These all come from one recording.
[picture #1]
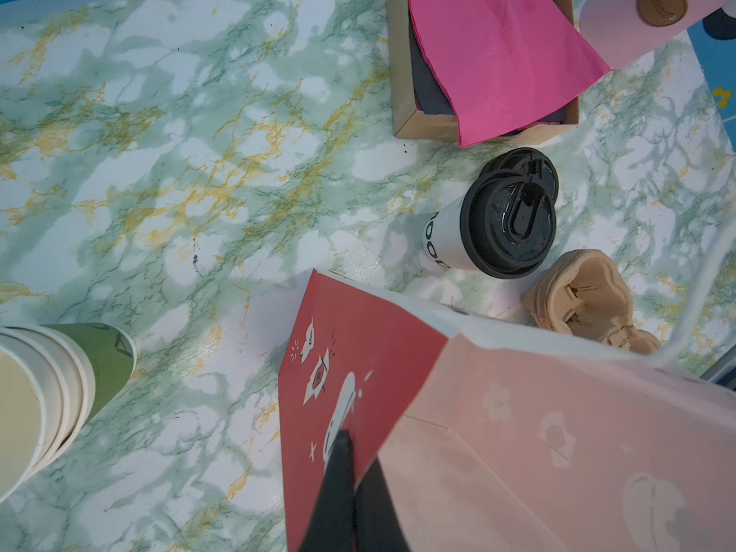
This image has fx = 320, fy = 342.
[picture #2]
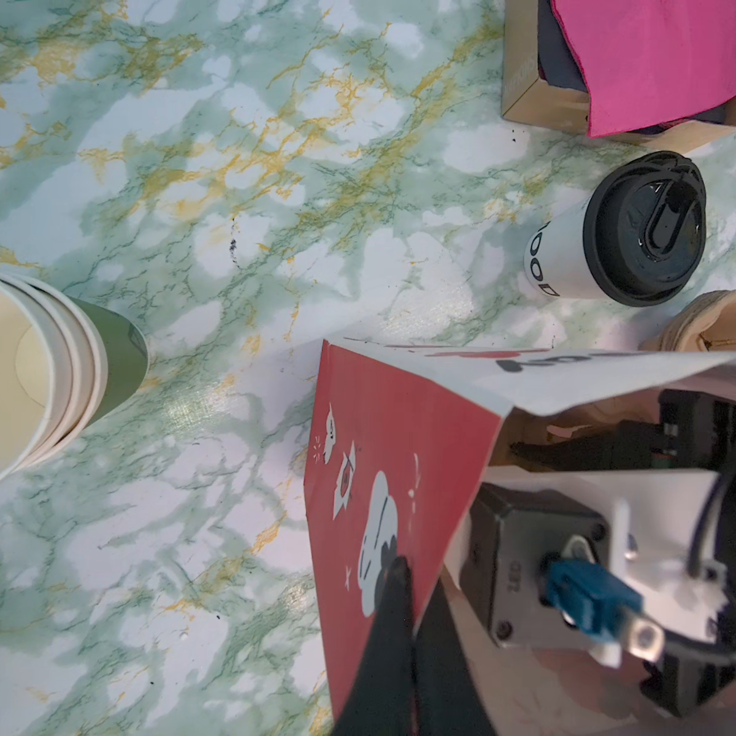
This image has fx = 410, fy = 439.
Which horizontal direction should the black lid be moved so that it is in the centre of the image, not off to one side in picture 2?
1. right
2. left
2. left
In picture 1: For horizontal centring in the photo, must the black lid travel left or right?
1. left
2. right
1. left
